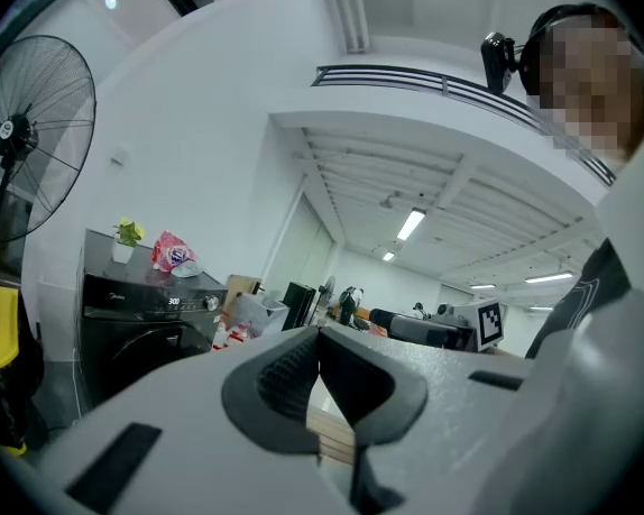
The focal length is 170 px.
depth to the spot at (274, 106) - 136.0 cm.
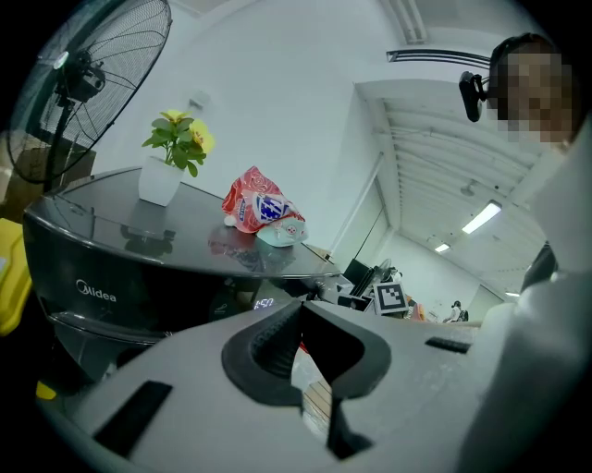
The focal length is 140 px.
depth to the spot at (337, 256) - 257.3 cm.
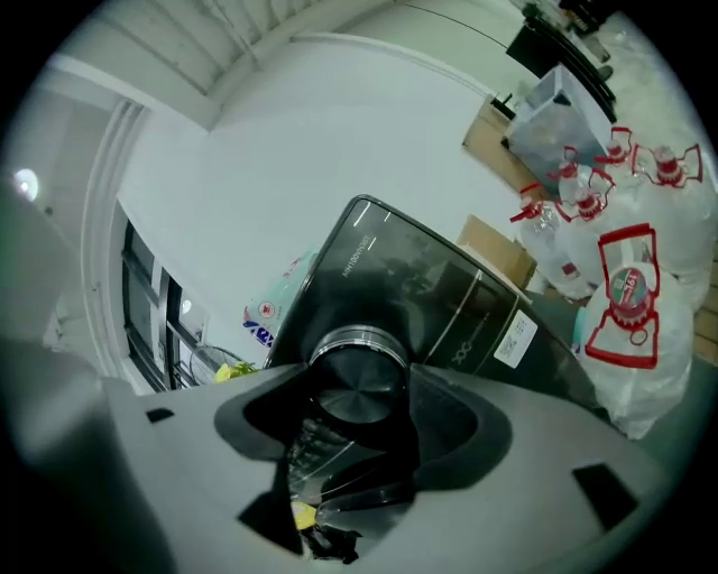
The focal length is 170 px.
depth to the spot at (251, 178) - 82.6 cm.
